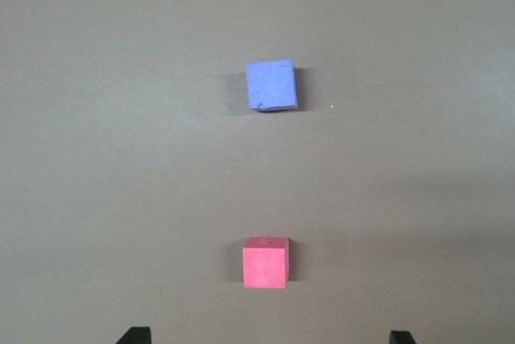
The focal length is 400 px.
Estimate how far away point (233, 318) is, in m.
0.642
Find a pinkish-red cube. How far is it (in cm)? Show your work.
Location: (264, 253)
Edge pixels: (266, 237), (266, 288)
Apparent size = 288 - 237 = 51 px
Real size ≈ 7.5 cm
Depth = focal length · real size / apparent size = 400 · 7.5 / 51 = 58.8 cm
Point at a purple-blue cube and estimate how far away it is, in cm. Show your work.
Location: (270, 79)
Edge pixels: (269, 62), (273, 110)
Apparent size = √((273 - 269)² + (110 - 62)²) = 48 px
Real size ≈ 6.3 cm
Depth = focal length · real size / apparent size = 400 · 6.3 / 48 = 52.5 cm
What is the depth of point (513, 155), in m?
0.577
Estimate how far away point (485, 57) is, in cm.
55.9
